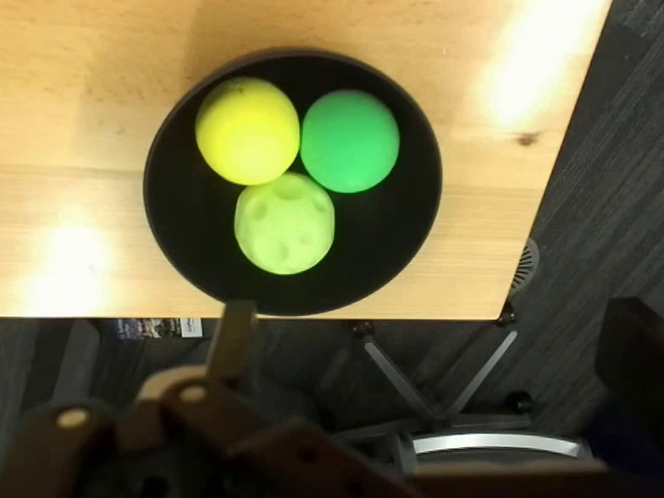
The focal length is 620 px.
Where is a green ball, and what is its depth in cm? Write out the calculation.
Location: (347, 128)
Opposite edges: (350, 90), (350, 192)
Apparent size = 192 - 90 = 102 px
Real size ≈ 5.8 cm
Depth = focal length * real size / apparent size = 620 * 5.8 / 102 = 35.3 cm
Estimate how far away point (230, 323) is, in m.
0.140
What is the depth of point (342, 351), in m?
1.725
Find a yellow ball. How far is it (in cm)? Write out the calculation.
Location: (246, 121)
Opposite edges: (247, 77), (247, 185)
Apparent size = 185 - 77 = 108 px
Real size ≈ 5.9 cm
Depth = focal length * real size / apparent size = 620 * 5.9 / 108 = 33.9 cm
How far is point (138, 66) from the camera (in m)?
0.365
